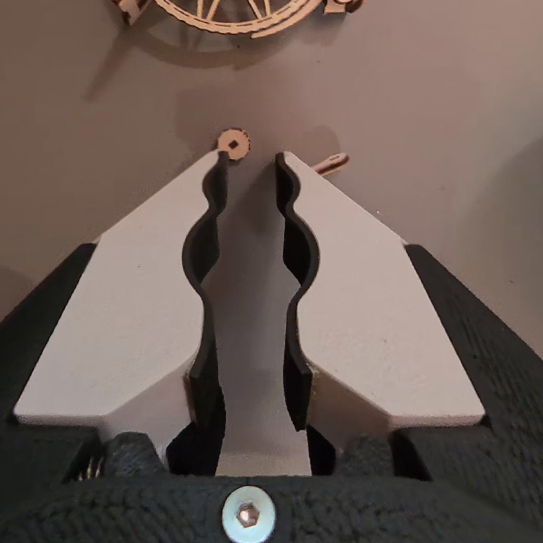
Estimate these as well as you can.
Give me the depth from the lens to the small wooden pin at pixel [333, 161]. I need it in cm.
14.9 cm
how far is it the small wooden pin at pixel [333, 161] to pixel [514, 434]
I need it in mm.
101 mm
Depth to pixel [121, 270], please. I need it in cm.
8.9 cm
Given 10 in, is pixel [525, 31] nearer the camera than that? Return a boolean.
true
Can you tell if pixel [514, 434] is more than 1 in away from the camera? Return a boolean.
true
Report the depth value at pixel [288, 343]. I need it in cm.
7.8 cm
